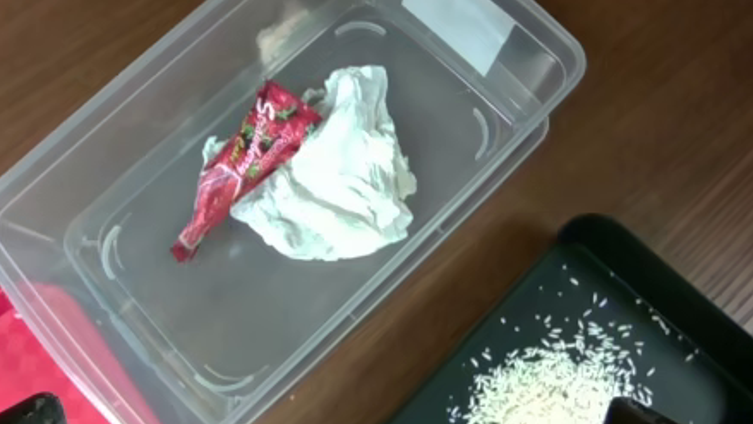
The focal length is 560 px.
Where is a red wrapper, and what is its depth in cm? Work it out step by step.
Pixel: (282, 119)
Opposite edges: (175, 256), (295, 97)
Size in pixels = sqrt((295 - 175)**2 + (256 - 97)**2) = 199 px
True size ~ 13.6 cm
Distance = focal length * true size / size in pixels = 560 * 13.6 / 199 = 38.3 cm
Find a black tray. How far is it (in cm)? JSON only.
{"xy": [728, 390], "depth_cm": 36.1}
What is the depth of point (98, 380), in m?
0.285
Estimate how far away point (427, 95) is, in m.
0.421
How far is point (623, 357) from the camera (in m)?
0.366
